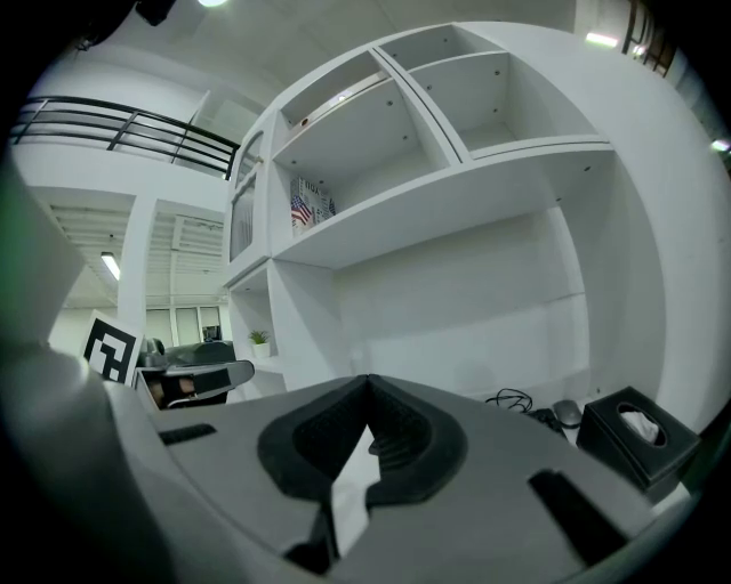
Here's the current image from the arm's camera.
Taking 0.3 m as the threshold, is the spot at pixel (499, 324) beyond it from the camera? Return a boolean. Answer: true
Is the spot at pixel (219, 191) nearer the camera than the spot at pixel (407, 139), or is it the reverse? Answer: the spot at pixel (407, 139)
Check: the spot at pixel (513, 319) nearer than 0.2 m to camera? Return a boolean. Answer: false
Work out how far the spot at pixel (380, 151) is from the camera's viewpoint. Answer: Close to 0.452 m.
